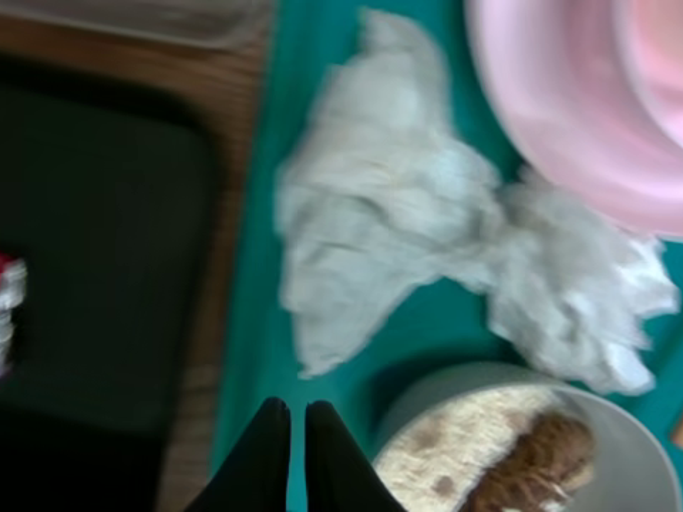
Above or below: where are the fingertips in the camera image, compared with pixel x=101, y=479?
above
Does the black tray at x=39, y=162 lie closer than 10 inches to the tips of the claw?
yep
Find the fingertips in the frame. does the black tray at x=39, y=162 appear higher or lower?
higher
